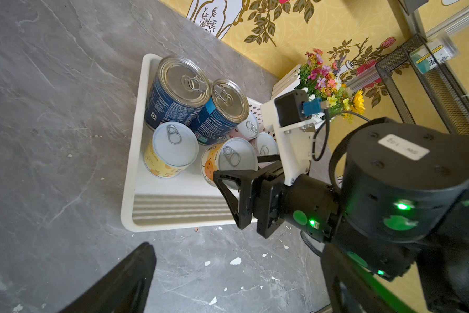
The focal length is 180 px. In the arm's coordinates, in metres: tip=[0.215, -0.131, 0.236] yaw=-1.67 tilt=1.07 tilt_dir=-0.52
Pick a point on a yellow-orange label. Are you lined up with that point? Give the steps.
Yellow-orange label: pixel (210, 165)
Going straight down, the gripper lands at: (142, 248)
Offset right in the picture ≈ 0.055 m
Offset up in the picture ≈ 0.107 m
Picture right, in the arm's axes = (cos(yaw), sin(yaw)) = (cos(-1.67), sin(-1.67)) = (-0.099, -0.995)
Picture up, in the arm's axes = (-sin(yaw), cos(yaw)) = (0.995, -0.099)
Move = offset right × picture right + offset up × picture up = 0.055 × (-0.099, -0.995) + 0.107 × (0.995, -0.099) = (0.101, -0.065) m
Goal = tip + move = (0.215, -0.131) + (0.101, -0.065) = (0.316, -0.196) m
Distance to move = √(0.101² + (-0.065)²) = 0.120 m
Lined up (within 0.02 m)? 0.120 ≥ 0.02, so no
